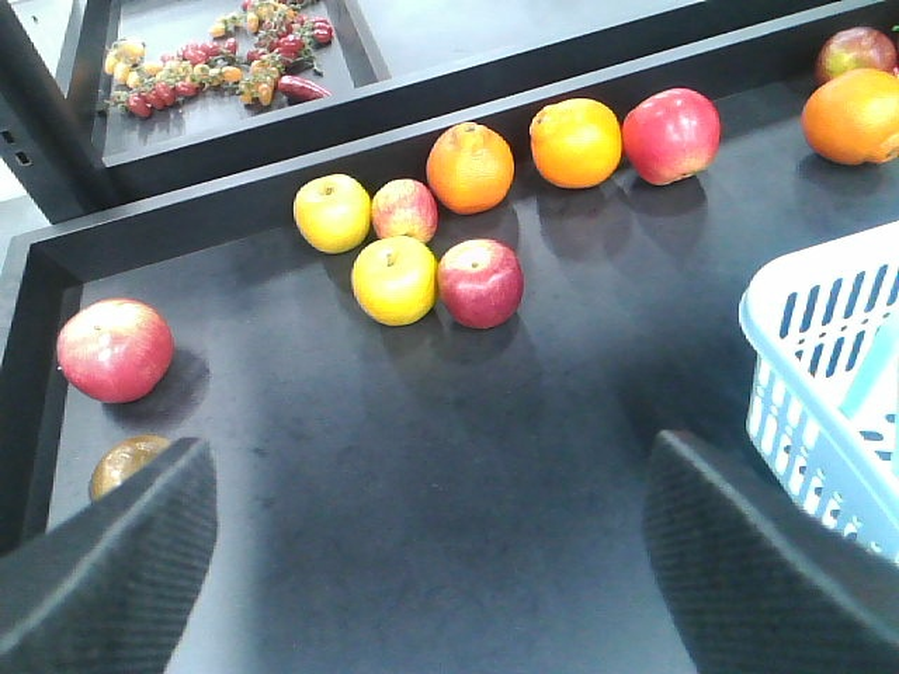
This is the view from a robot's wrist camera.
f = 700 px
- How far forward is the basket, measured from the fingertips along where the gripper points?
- 331mm.
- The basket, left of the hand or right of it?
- Right.
